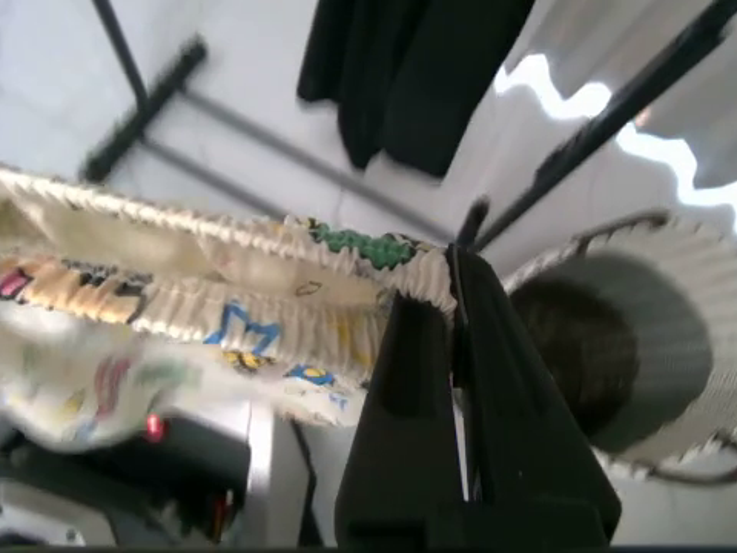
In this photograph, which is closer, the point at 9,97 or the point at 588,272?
the point at 588,272

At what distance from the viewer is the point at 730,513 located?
3.399ft

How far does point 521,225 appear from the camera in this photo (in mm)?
1148

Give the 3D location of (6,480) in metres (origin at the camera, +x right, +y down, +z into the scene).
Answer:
(-0.308, 0.174, 0.440)

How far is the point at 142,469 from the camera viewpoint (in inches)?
26.93

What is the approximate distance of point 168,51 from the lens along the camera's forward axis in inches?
43.36

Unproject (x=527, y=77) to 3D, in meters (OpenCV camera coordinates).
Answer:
(0.406, -0.507, 1.237)

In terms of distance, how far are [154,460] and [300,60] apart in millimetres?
888

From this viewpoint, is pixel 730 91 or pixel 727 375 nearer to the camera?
pixel 727 375

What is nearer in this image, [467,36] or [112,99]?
[467,36]

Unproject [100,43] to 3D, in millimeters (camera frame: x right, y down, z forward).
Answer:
(-561, -489, 1074)

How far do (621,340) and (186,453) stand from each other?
809 millimetres

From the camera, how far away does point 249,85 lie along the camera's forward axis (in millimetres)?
1117

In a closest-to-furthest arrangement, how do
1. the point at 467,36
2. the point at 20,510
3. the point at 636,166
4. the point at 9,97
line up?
1. the point at 467,36
2. the point at 20,510
3. the point at 9,97
4. the point at 636,166

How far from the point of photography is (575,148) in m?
0.569

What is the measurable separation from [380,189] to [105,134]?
0.567 meters

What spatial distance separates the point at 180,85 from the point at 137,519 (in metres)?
0.905

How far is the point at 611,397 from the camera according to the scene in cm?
94.2

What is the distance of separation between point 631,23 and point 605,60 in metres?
0.110

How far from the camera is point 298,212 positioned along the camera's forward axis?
1063 mm

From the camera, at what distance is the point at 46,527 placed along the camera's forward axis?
42.3 centimetres

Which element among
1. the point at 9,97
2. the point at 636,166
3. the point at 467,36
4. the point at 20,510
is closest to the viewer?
the point at 467,36

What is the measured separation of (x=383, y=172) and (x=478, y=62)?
0.824 m
